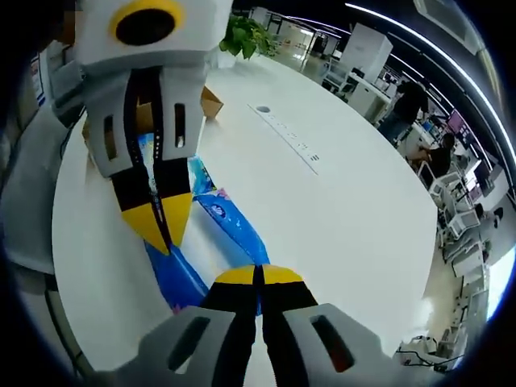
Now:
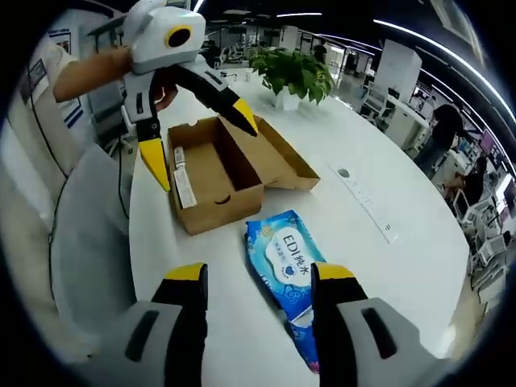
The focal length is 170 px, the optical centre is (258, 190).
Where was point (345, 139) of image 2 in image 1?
[277, 89]
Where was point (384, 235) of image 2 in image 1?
[309, 165]
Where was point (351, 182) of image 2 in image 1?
[270, 116]
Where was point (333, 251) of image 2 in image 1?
[230, 171]
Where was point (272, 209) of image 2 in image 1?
hidden
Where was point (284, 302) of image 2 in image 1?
hidden
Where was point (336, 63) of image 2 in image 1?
[304, 45]
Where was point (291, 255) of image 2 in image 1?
hidden
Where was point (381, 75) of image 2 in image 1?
[347, 56]
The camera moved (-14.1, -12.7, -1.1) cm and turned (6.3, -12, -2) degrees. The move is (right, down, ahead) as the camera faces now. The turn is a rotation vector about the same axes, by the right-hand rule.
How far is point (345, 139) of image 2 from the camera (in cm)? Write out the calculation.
In image 1: (277, 89)
Lens distortion: too large to triangulate
Depth ~ 60.9 cm
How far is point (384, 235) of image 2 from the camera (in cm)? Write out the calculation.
In image 1: (309, 165)
Lens distortion: too large to triangulate
Depth ~ 33.6 cm
